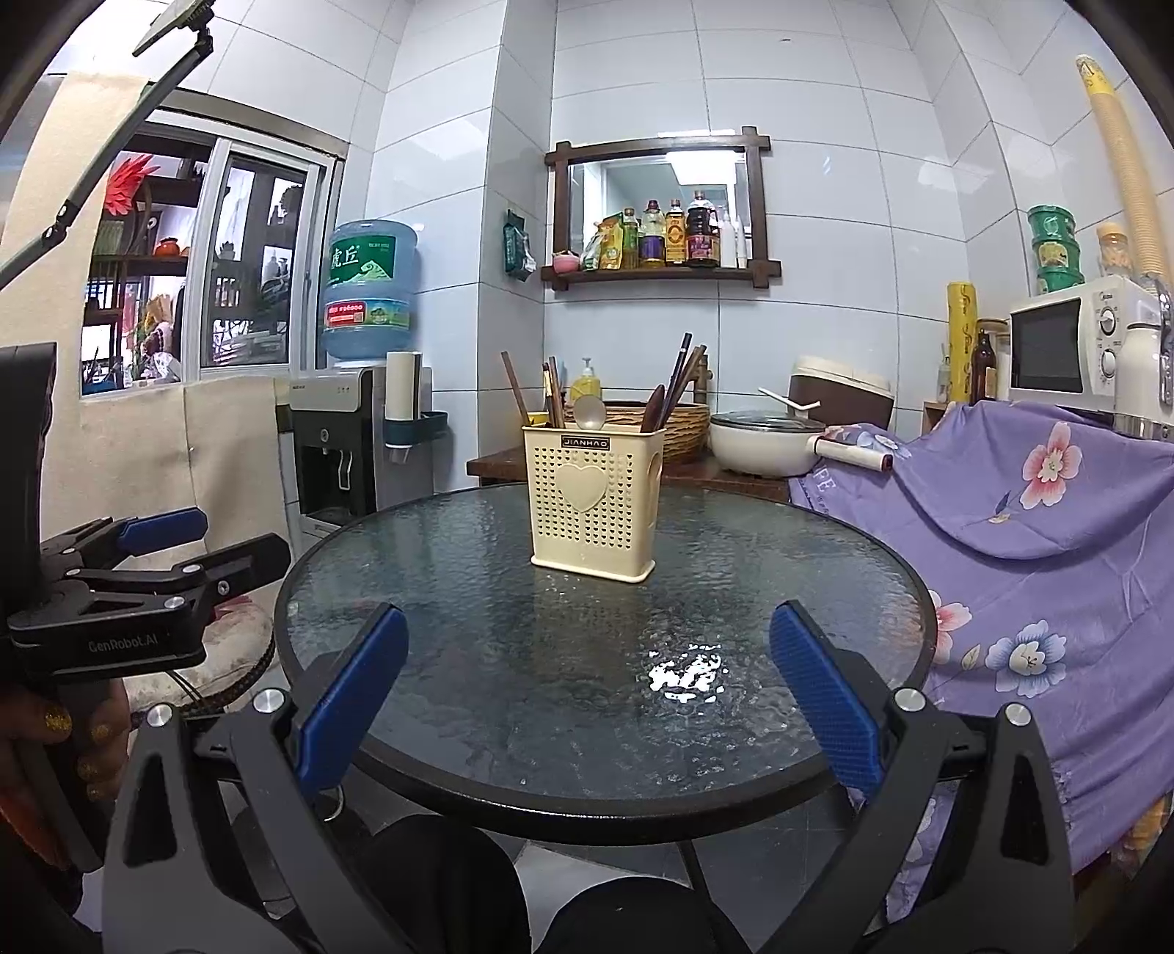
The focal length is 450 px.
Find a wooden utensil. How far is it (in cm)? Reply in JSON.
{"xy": [654, 405], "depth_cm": 42.8}
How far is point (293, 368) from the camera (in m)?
1.123
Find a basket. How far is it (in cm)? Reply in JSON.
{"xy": [593, 481], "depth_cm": 45.7}
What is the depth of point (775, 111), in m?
1.076
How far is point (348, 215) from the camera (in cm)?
117.3
